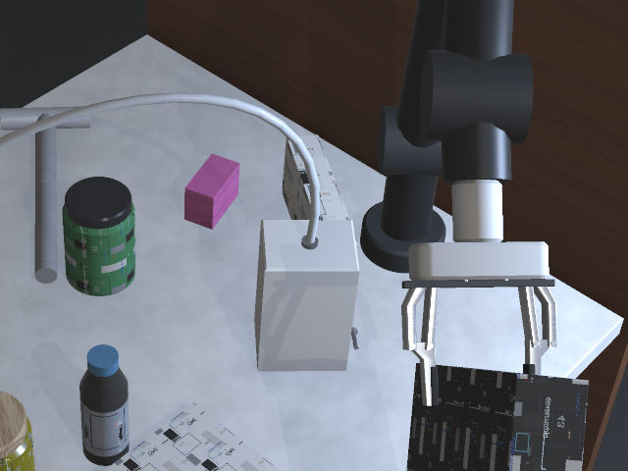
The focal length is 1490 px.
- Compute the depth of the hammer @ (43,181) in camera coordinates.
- ~1.77 metres
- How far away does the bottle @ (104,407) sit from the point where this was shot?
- ~1.44 metres
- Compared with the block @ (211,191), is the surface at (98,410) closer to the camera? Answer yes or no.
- yes
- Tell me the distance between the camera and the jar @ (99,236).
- ~1.60 metres
